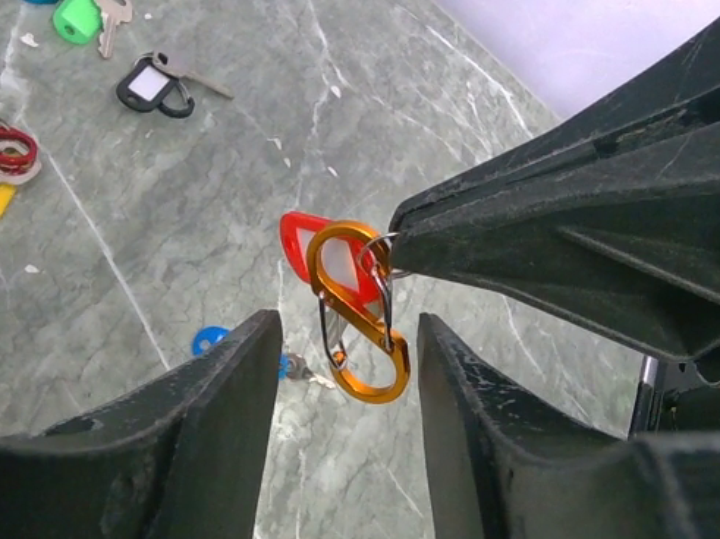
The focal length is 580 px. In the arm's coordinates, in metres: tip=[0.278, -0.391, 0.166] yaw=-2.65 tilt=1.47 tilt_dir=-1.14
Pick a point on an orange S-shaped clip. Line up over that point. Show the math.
Orange S-shaped clip: at (377, 328)
Going straight down, the gripper lands at: (375, 330)
Error right in the picture ≈ -0.002 m
Error up in the picture ≈ -0.002 m
Picture right, in the arm's axes = (cos(yaw), sin(yaw)) = (cos(-2.65), sin(-2.65)) = (-0.882, -0.472)
Picture up, in the arm's axes = (-sin(yaw), cos(yaw)) = (0.472, -0.882)
Move = error right × picture right + error up × picture up = -0.002 × (-0.882, -0.472) + (-0.002) × (0.472, -0.882) = (0.001, 0.003) m
New position = tip + move = (0.278, -0.391) + (0.001, 0.003) = (0.279, -0.388) m
Length of the move = √(0.001² + 0.003²) = 0.003 m
Lined up before moving (within 0.02 m)? 0.003 < 0.02, so yes
